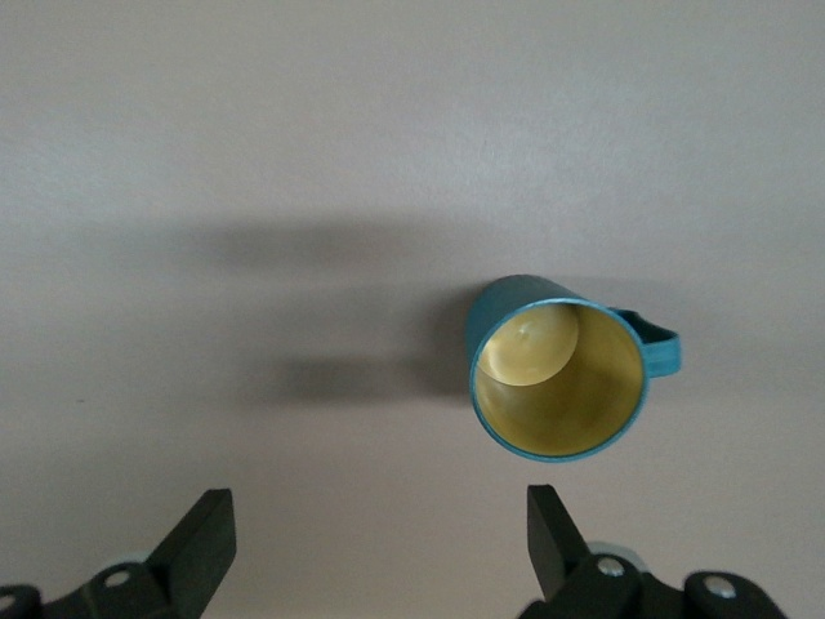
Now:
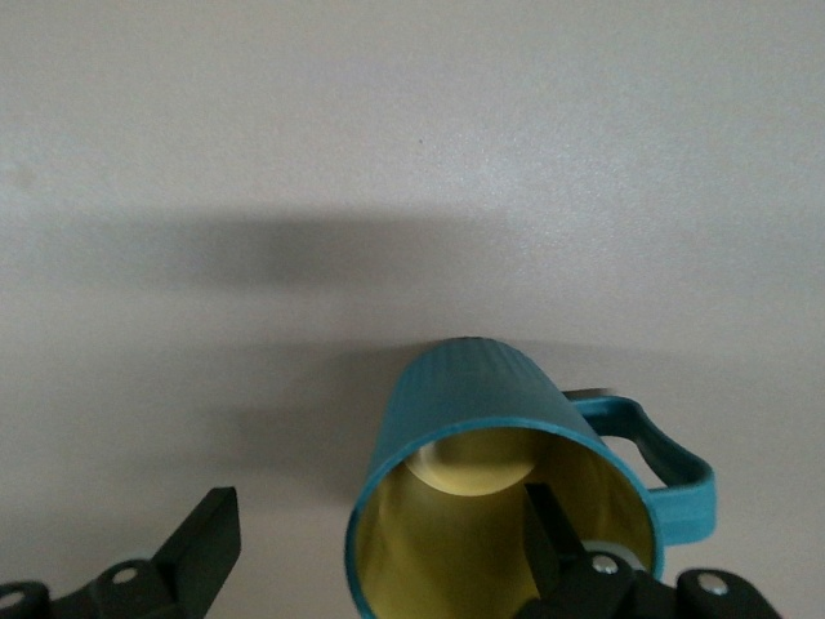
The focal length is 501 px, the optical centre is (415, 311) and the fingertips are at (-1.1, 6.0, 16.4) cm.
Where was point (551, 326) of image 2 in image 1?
[574, 265]
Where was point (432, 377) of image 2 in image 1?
[487, 303]
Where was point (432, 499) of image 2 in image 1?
[507, 392]
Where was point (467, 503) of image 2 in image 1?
[530, 390]
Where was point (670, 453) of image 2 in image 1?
[653, 329]
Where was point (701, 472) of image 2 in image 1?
[672, 335]
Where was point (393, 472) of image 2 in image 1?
[479, 373]
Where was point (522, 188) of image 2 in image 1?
[553, 172]
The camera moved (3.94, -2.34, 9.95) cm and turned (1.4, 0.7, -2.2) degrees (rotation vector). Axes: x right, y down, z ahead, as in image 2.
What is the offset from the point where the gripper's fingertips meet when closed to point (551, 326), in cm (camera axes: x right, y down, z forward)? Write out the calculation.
Match in image 1: (574, 265)
Lens distortion: small
With the camera's turn undone = (574, 265) rotated by (-1.4, -0.7, 2.2) degrees = (568, 283)
Disparity in y = 283 - 326 = -43 px
Pixels from centre = 283 - 311 = -28 px
Depth = (focal length * move down - pixels from centre * move ahead) / disparity = (501 * (-2.34) - (-28) * 9.95) / (-43) = (-1172.34 - (-278.6)) / (-43) = -893.74 / (-43) = 20.8 cm
Right of the camera = (x - centre x) * depth / focal length = (551 - 415) * 20.8 / 501 = 5.6 cm
Down from the camera = (y - centre y) * depth / focal length = (326 - 311) * 20.8 / 501 = 0.6 cm
From the fingertips = (right, down, depth) - fingertips = (5.6, 0.6, 20.8) - (-1.1, 6.0, 16.4) = (6.7, -5.4, 4.4) cm
Between the fingers? no
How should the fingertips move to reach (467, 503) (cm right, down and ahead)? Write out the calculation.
Match in image 1: (530, 390)
Lens distortion: small
With the camera's turn undone = (530, 390) rotated by (-1.4, -0.7, 2.2) degrees = (521, 407)
Disparity in y = 407 - 503 = -96 px
Pixels from centre = 407 - 311 = 96 px
Depth = (focal length * move down - pixels from centre * move ahead) / disparity = (501 * (-2.34) - 96 * 9.95) / (-96) = (-1172.34 - 955.2) / (-96) = -2127.54 / (-96) = 22.2 cm
Right of the camera = (x - centre x) * depth / focal length = (467 - 415) * 22.2 / 501 = 2.3 cm
Down from the camera = (y - centre y) * depth / focal length = (503 - 311) * 22.2 / 501 = 8.5 cm
From the fingertips = (right, down, depth) - fingertips = (2.3, 8.5, 22.2) - (-1.1, 6.0, 16.4) = (3.4, 2.5, 5.8) cm
Between the fingers? no
